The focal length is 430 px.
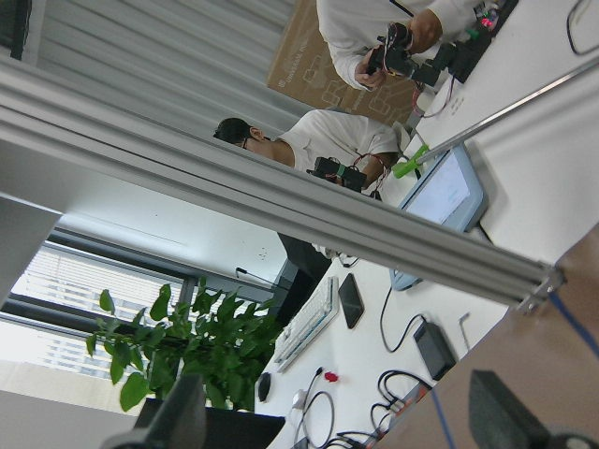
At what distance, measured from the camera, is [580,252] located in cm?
49.1

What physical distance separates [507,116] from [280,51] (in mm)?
2083

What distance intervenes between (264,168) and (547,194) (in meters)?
0.48

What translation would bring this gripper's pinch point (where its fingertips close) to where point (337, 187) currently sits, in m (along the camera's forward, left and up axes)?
(0.277, -0.022, 0.095)

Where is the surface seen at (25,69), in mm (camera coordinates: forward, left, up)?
(356, 231, 126)

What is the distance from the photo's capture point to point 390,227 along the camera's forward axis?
1.473 ft

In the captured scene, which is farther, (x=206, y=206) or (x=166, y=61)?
(x=166, y=61)

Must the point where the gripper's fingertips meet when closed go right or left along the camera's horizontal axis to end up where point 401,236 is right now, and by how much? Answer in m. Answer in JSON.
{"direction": "right", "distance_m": 0.091}

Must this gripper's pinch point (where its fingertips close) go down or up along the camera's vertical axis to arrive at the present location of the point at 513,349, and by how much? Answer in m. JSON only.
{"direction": "down", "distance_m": 0.099}

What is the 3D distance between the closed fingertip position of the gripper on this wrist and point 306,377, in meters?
1.18

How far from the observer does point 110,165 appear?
38.7cm

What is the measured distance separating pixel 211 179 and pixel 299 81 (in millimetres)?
2426

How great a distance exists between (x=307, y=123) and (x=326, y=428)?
37.62 inches

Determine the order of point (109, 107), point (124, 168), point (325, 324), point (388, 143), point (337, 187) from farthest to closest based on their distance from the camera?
1. point (388, 143)
2. point (325, 324)
3. point (337, 187)
4. point (124, 168)
5. point (109, 107)

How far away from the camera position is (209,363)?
2838 millimetres

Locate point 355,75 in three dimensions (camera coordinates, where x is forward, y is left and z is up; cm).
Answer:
(134.7, -15.7, 45.7)

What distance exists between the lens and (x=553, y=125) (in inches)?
27.28

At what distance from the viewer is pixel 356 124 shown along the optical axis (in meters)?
1.49

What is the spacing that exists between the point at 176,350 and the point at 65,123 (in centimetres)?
274.7

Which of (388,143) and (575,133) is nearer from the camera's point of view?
(575,133)

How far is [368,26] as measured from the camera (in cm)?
126.9

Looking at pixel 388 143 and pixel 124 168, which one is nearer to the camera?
pixel 124 168

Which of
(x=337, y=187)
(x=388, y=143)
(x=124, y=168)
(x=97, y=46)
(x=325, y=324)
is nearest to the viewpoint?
(x=124, y=168)

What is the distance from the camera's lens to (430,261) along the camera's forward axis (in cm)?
47.2

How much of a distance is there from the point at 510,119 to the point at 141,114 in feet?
2.20

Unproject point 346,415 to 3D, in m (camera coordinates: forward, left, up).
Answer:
(0.994, -0.096, -0.446)

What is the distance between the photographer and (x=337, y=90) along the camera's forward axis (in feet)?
8.88
